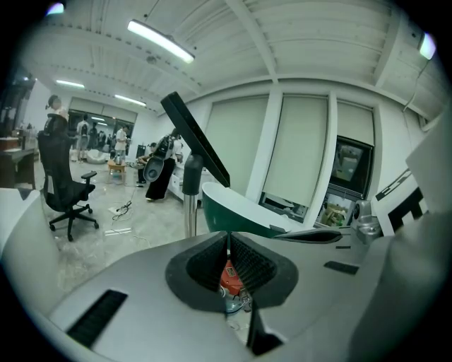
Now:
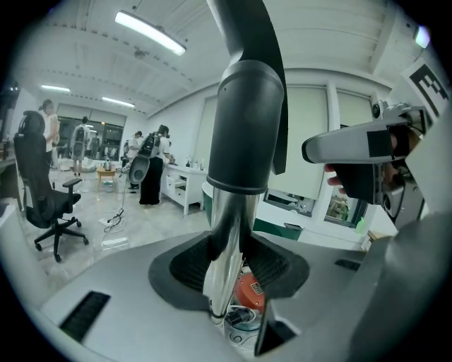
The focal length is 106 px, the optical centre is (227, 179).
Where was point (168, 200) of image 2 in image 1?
[172, 196]
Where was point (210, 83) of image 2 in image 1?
[217, 89]
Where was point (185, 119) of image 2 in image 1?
hidden
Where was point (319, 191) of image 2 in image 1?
[312, 199]
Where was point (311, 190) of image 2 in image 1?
[304, 198]
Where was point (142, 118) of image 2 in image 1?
[152, 116]
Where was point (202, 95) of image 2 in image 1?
[209, 99]
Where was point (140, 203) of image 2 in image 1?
[146, 197]
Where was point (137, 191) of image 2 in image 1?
[144, 185]
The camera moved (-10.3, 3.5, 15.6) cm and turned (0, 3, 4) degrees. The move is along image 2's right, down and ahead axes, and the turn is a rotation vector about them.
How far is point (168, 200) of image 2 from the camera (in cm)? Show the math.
In image 1: (172, 196)
Lens distortion: too large to triangulate
Estimated depth ≈ 210.8 cm
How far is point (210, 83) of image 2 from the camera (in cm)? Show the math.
In image 1: (217, 89)
Lens distortion: too large to triangulate
Estimated depth ≈ 189.6 cm
